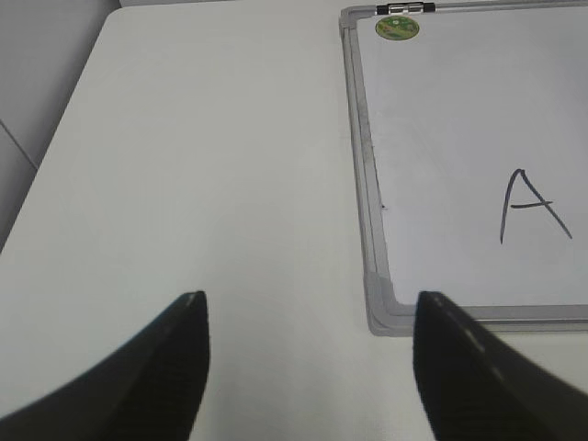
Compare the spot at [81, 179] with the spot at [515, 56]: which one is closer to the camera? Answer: The spot at [81, 179].
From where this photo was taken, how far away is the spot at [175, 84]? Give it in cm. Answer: 54.9 centimetres.
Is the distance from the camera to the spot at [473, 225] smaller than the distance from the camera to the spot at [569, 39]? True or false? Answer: True.
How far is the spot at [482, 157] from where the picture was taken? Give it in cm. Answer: 44.6 centimetres.
